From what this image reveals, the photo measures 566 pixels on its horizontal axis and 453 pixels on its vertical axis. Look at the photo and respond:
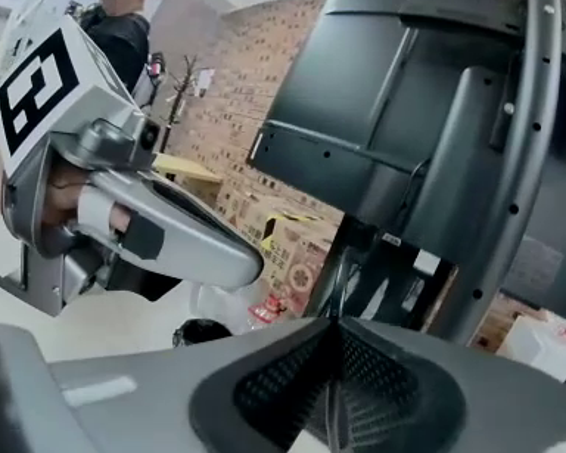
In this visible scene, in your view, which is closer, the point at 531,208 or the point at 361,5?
the point at 531,208

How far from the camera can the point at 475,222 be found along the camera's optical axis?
221 mm

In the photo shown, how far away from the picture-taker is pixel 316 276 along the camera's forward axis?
75.4 cm

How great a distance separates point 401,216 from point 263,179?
1241 millimetres

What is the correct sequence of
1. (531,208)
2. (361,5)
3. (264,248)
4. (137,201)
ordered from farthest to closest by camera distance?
(264,248)
(361,5)
(531,208)
(137,201)

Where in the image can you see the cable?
[335, 449]

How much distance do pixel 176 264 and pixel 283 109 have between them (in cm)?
45.4

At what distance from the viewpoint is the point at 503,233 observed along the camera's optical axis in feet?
0.47

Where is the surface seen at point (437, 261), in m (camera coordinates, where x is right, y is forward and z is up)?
(0.405, 0.499, -0.103)

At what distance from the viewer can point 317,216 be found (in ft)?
3.84

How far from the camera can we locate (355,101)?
1.177 feet

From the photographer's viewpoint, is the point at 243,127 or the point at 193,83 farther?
the point at 193,83

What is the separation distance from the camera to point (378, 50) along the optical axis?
1.082 ft

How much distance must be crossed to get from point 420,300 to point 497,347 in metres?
0.63

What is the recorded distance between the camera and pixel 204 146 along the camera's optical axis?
197.2cm

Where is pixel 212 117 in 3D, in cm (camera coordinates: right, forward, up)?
(-66.2, 190.5, 96.0)

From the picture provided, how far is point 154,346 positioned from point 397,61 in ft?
4.66

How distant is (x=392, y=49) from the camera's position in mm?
312
